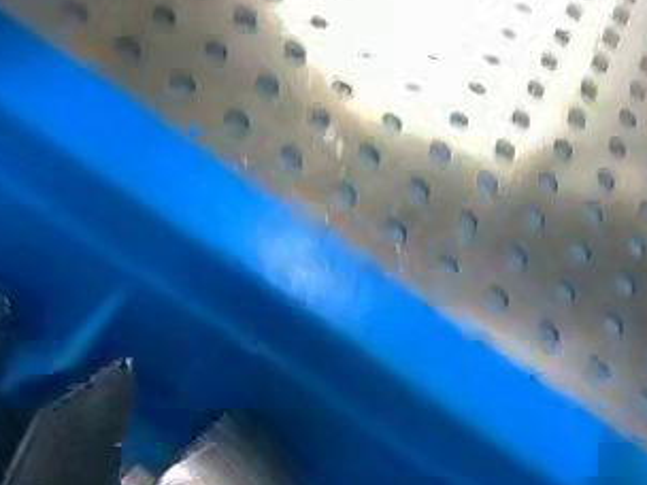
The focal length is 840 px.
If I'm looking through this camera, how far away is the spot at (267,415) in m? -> 0.13 m or so.
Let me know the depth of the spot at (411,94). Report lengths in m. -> About 0.24 m from the camera.
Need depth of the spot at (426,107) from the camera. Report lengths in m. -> It's about 0.24 m away.
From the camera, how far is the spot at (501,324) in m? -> Approximately 0.21 m.
